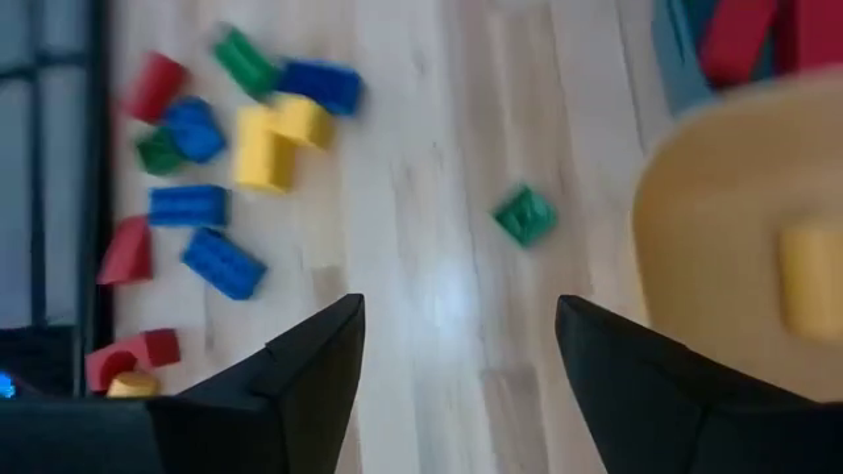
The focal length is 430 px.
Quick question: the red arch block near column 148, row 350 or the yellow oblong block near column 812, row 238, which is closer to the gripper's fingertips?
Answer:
the yellow oblong block
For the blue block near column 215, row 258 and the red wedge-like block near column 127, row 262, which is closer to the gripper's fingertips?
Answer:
the blue block
